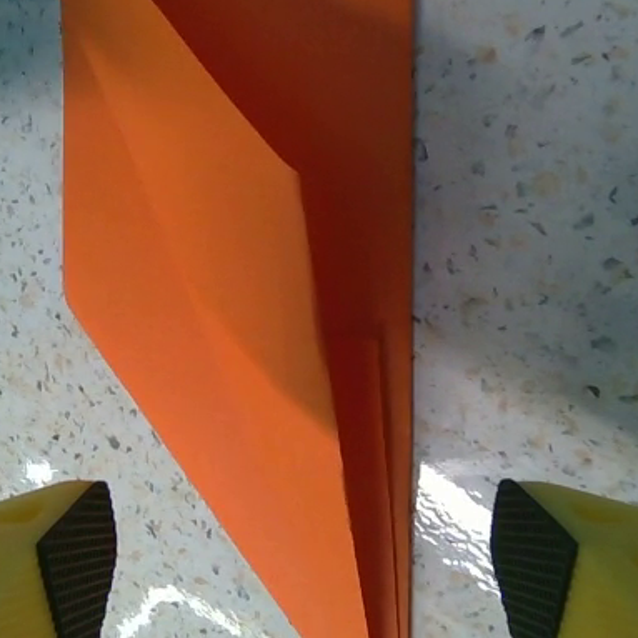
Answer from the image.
> Work out how much the end effector should move sideways and vertically to point at the orange-red paper sheet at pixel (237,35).
A) 1.4 centimeters left, 5.6 centimeters down B) 1.4 centimeters left, 5.6 centimeters up
B
> How far does the arm still need to advance before the fingertips are even with the orange-red paper sheet?
A) 4.7 centimeters B) 2.9 centimeters C) 7.6 centimeters D) 1.8 centimeters
C
